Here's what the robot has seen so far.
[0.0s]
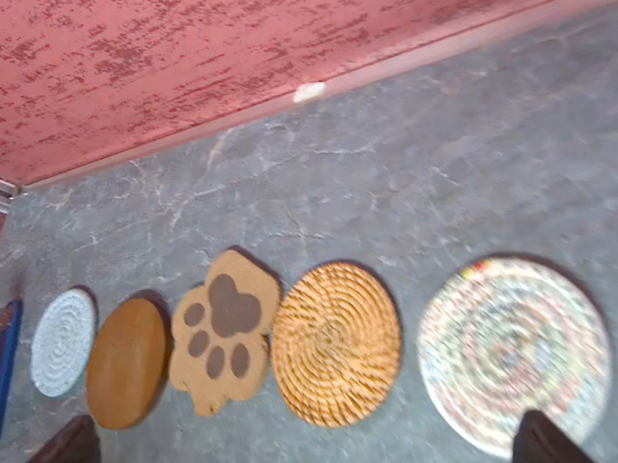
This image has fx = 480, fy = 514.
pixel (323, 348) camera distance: 0.37 metres
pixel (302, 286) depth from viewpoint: 0.40 metres
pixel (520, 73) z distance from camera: 0.35 metres
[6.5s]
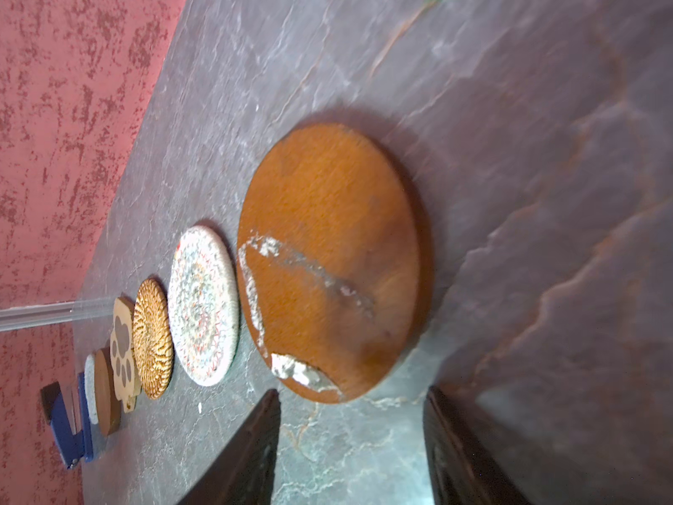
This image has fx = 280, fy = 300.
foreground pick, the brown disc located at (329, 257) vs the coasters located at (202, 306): The brown disc
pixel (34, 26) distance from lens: 0.24 metres
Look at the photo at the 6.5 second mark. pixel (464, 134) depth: 0.09 metres
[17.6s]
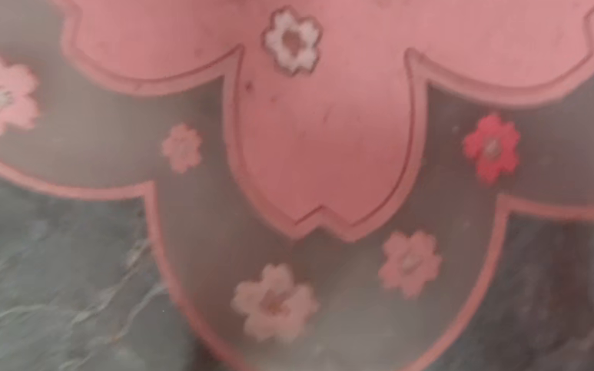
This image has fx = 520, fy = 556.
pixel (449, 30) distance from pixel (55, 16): 0.07 metres
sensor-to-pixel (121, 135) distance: 0.11 metres
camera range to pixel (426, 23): 0.09 metres
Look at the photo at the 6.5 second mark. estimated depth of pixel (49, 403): 0.54 metres
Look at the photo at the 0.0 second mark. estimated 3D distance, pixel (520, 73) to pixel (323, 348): 0.24 metres
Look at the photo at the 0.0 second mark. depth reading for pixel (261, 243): 0.44 metres
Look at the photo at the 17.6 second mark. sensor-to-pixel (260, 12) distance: 0.09 metres
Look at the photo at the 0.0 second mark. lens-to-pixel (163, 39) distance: 0.43 metres
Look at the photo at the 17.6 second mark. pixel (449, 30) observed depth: 0.09 metres
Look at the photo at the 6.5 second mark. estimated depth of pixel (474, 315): 0.09 metres
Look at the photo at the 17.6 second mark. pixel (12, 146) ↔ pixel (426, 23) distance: 0.08 metres
